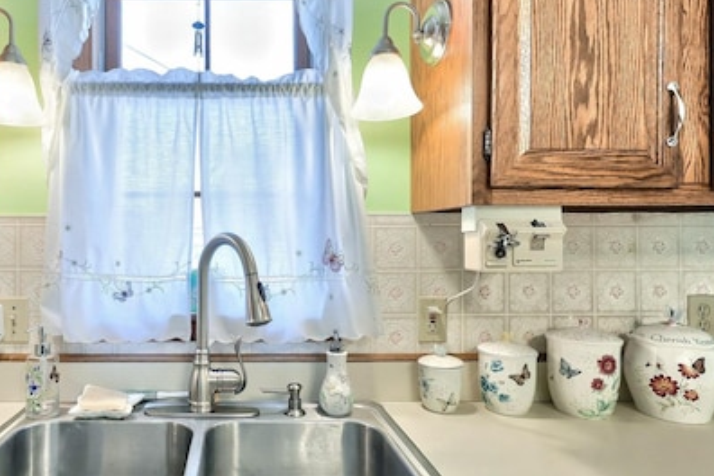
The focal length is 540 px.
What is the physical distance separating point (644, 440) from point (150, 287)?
1098 millimetres

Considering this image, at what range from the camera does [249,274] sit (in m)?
1.09

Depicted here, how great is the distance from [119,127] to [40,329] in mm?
511

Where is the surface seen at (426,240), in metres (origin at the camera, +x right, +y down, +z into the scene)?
(0.16, 0.01, 1.41)

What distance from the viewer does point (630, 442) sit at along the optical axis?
3.78ft

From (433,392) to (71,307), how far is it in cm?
87

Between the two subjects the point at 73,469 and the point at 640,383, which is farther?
the point at 640,383

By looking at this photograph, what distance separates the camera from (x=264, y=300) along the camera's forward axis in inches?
42.8

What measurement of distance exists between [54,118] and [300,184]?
0.61 m

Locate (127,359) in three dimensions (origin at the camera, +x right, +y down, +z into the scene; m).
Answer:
(-0.57, 0.30, 1.24)

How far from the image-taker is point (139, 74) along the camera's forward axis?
1.26 meters

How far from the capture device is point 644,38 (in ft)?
3.69

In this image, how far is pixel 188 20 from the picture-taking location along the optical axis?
1.38 m

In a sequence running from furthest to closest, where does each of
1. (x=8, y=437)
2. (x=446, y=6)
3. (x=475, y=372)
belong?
(x=475, y=372) > (x=446, y=6) > (x=8, y=437)

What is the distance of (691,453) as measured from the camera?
111cm

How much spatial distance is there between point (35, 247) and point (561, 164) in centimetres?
119

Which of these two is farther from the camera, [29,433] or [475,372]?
[475,372]

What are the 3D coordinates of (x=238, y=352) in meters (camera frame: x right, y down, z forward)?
(-0.28, 0.27, 1.22)

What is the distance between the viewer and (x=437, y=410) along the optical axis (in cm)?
128

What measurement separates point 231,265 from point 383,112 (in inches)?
19.5

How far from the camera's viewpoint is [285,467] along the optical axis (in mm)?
1174

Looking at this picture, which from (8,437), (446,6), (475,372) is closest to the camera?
(8,437)
